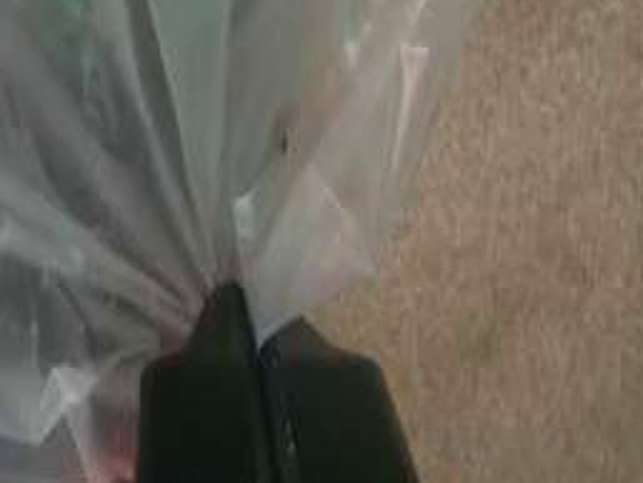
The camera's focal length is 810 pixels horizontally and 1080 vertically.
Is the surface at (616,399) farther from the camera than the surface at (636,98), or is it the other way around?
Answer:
surface at (636,98)
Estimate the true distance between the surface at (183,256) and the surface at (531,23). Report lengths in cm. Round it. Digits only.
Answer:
37
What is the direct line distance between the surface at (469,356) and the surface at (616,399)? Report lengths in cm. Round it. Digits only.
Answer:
6
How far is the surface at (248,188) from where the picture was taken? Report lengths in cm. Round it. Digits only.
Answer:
14
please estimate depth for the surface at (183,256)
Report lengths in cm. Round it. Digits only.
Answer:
14
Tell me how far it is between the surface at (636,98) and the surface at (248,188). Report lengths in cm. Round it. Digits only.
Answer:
33
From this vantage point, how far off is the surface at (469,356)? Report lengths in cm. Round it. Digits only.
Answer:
40
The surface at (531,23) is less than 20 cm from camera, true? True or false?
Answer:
false
